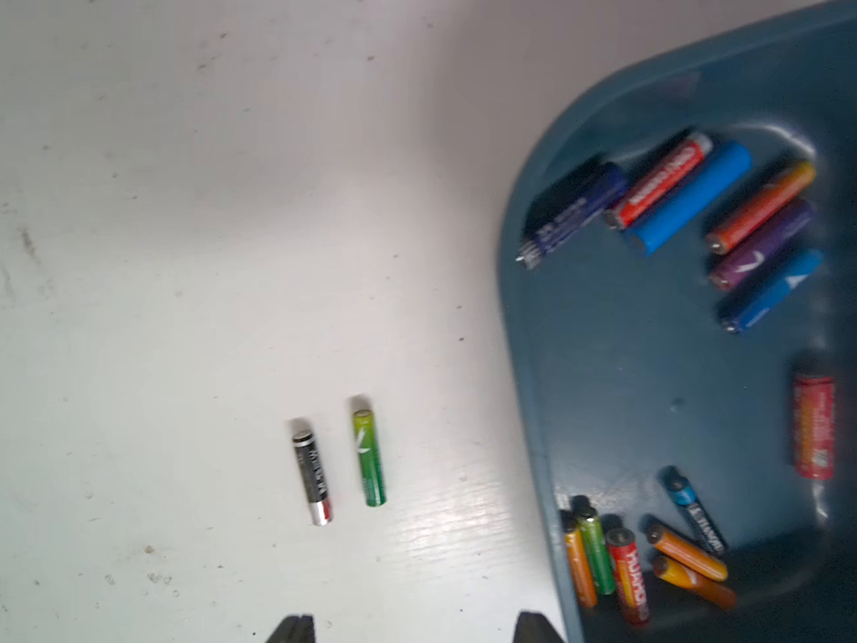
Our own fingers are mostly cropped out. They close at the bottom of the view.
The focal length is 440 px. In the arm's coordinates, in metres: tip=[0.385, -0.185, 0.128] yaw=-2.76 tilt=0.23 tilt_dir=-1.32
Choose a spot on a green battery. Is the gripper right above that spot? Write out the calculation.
Green battery: pixel (362, 419)
Spot straight below the gripper: (413, 438)
Offset right in the image ≈ -0.023 m
Offset up in the image ≈ 0.012 m
Image right, in the arm's axes = (cos(yaw), sin(yaw)) = (cos(-2.76), sin(-2.76)) = (-0.928, -0.372)
Image up, in the arm's axes = (-sin(yaw), cos(yaw)) = (0.372, -0.928)
Move = offset right * image right + offset up * image up = -0.023 * (-0.928, -0.372) + 0.012 * (0.372, -0.928) = (0.026, -0.003) m
Target = tip + move = (0.385, -0.185) + (0.026, -0.003) = (0.411, -0.188) m
Length of the move = sqrt(0.026^2 + (-0.003)^2) = 0.026 m
Lined up (within 0.02 m)? 0.026 >= 0.02, so no
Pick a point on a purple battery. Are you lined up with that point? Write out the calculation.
Purple battery: pixel (760, 247)
Spot straight below the gripper: (413, 438)
Offset right in the image ≈ 0.142 m
Offset up in the image ≈ 0.080 m
Image right, in the arm's axes = (cos(yaw), sin(yaw)) = (cos(-2.76), sin(-2.76)) = (-0.928, -0.372)
Image up, in the arm's axes = (-sin(yaw), cos(yaw)) = (0.372, -0.928)
Move = offset right * image right + offset up * image up = 0.142 * (-0.928, -0.372) + 0.080 * (0.372, -0.928) = (-0.102, -0.127) m
Target = tip + move = (0.385, -0.185) + (-0.102, -0.127) = (0.283, -0.312) m
Length of the move = sqrt((-0.102)^2 + (-0.127)^2) = 0.163 m
Lined up (within 0.02 m)? 0.163 >= 0.02, so no
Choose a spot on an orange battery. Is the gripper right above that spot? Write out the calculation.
Orange battery: pixel (795, 179)
Spot straight below the gripper: (413, 438)
Offset right in the image ≈ 0.152 m
Offset up in the image ≈ 0.104 m
Image right, in the arm's axes = (cos(yaw), sin(yaw)) = (cos(-2.76), sin(-2.76)) = (-0.928, -0.372)
Image up, in the arm's axes = (-sin(yaw), cos(yaw)) = (0.372, -0.928)
Move = offset right * image right + offset up * image up = 0.152 * (-0.928, -0.372) + 0.104 * (0.372, -0.928) = (-0.102, -0.153) m
Target = tip + move = (0.385, -0.185) + (-0.102, -0.153) = (0.283, -0.338) m
Length of the move = sqrt((-0.102)^2 + (-0.153)^2) = 0.184 m
Lined up (within 0.02 m)? 0.184 >= 0.02, so no
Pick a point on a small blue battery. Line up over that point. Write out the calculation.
Small blue battery: pixel (729, 163)
Spot straight below the gripper: (413, 438)
Offset right in the image ≈ 0.122 m
Offset up in the image ≈ 0.109 m
Image right, in the arm's axes = (cos(yaw), sin(yaw)) = (cos(-2.76), sin(-2.76)) = (-0.928, -0.372)
Image up, in the arm's axes = (-sin(yaw), cos(yaw)) = (0.372, -0.928)
Move = offset right * image right + offset up * image up = 0.122 * (-0.928, -0.372) + 0.109 * (0.372, -0.928) = (-0.073, -0.147) m
Target = tip + move = (0.385, -0.185) + (-0.073, -0.147) = (0.312, -0.332) m
Length of the move = sqrt((-0.073)^2 + (-0.147)^2) = 0.164 m
Lined up before moving (within 0.02 m)? 0.164 >= 0.02, so no
